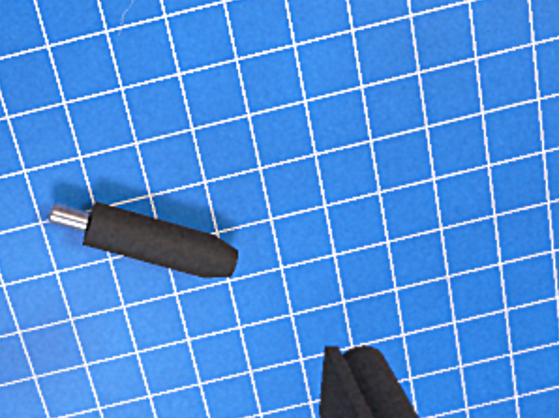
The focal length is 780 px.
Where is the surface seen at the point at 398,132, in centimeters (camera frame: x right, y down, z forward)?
(3.2, -2.1, 22.0)

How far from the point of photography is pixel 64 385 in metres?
0.23

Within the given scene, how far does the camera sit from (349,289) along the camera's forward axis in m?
0.23

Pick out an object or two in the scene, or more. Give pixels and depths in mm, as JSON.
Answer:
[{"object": "plug", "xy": [149, 238], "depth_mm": 204}]

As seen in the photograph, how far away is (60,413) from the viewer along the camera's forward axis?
0.760ft

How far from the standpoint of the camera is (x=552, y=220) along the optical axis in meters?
0.24

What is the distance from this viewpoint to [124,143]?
20.5 centimetres

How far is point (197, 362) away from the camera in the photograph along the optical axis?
23.4cm

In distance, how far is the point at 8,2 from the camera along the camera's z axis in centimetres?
18.6

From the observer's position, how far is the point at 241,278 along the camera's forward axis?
22.7 centimetres
